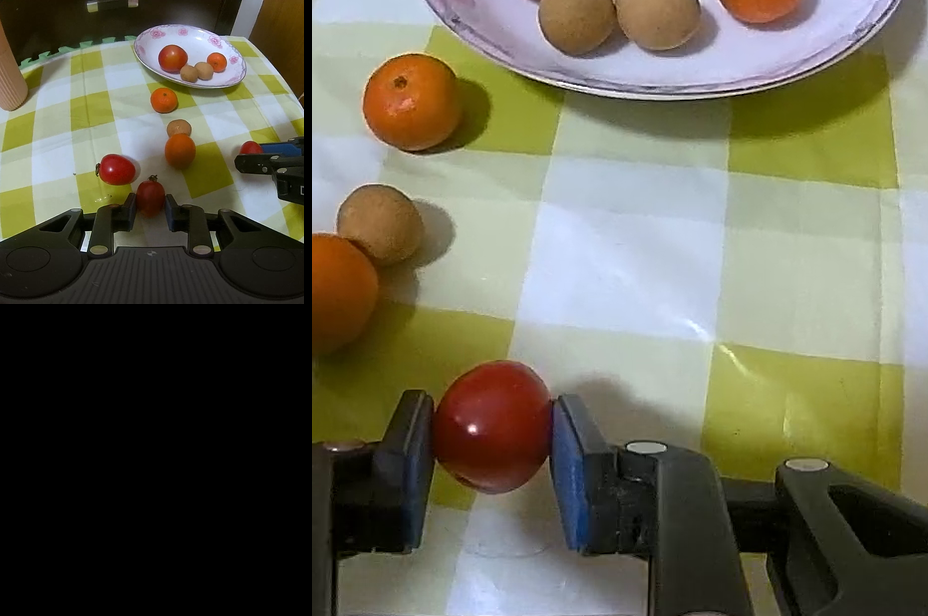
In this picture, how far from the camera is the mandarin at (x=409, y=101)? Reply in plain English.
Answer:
Somewhere near 0.22 meters.
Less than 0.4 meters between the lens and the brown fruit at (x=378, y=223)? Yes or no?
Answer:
Yes.
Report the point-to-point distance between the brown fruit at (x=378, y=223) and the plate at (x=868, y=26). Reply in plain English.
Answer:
Roughly 0.16 meters.
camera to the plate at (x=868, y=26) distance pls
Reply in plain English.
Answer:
Close to 0.21 meters.
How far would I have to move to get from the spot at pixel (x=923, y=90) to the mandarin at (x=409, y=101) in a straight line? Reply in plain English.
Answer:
Close to 0.18 meters.
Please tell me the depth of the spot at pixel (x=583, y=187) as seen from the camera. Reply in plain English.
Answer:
0.23 meters, roughly.
